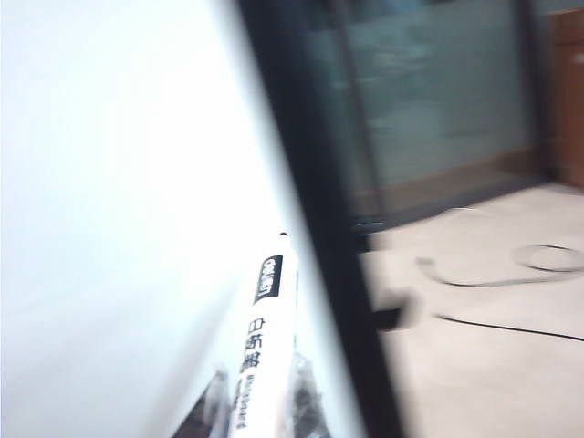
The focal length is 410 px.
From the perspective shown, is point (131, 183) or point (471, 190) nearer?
point (131, 183)

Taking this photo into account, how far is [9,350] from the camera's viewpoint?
22.9 cm

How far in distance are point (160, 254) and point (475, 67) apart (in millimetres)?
2679

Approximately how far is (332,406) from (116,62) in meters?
0.239

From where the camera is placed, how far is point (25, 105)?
194 mm

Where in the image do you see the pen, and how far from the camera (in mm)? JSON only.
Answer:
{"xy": [257, 351], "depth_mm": 114}

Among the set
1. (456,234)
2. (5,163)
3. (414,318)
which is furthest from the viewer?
(456,234)

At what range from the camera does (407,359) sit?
1.455 metres

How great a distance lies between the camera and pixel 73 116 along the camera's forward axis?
20.0 cm

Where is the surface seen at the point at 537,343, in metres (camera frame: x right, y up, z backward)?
(0.809, -0.425, -1.407)

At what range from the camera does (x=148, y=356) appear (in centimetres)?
24.2

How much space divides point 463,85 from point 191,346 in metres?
2.632

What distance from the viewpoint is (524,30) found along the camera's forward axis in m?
2.456

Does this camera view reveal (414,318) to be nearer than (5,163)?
No

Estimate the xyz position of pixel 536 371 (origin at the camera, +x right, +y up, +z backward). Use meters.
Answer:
(0.738, -0.477, -1.288)

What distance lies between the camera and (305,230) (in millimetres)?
231

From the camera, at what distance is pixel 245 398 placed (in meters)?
0.099

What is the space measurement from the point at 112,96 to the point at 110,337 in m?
0.131
